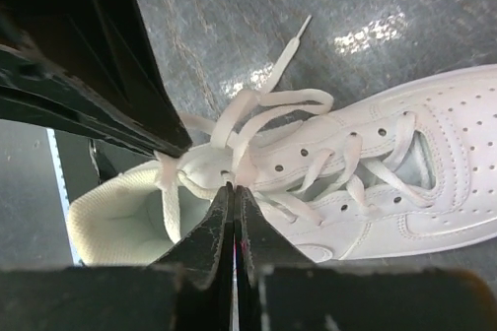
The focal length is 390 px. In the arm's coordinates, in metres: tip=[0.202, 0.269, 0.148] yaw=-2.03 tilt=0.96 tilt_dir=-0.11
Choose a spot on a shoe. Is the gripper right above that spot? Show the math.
Shoe: pixel (441, 163)
Where the gripper would land: (269, 188)
Error right in the image: about 0.073 m
Error up in the image: about 0.012 m
Image right, in the arm's axes = (cos(yaw), sin(yaw)) = (cos(-2.03), sin(-2.03)) = (-0.443, -0.896)
Image up, in the arm's axes = (-sin(yaw), cos(yaw)) = (0.896, -0.443)
Move = error right * image right + error up * image up = 0.073 * (-0.443, -0.896) + 0.012 * (0.896, -0.443) = (-0.022, -0.071) m
Target = tip + move = (0.202, 0.269) + (-0.022, -0.071) = (0.180, 0.198) m
Distance to move = sqrt((-0.022)^2 + (-0.071)^2) = 0.074 m
Lined up (within 0.02 m)? 0.074 >= 0.02, so no
